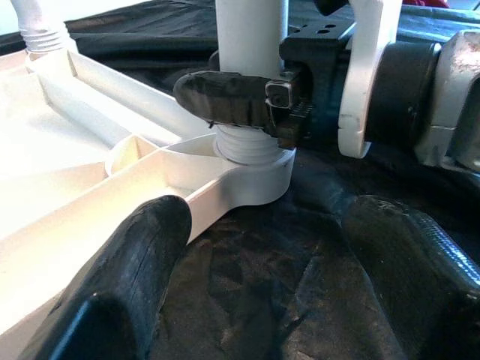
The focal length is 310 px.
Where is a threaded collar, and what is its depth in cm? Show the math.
Pixel: (244, 142)
Endpoints: (217, 142), (283, 151)
Size in pixels = √((283 - 217)² + (151 - 142)²) = 67 px
Actual size ≈ 4.4 cm
Depth = focal length × actual size / size in pixels = 310 × 4.4 / 67 = 20.4 cm
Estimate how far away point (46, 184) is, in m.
0.196
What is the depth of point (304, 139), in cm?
16.3
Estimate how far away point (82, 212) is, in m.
0.170
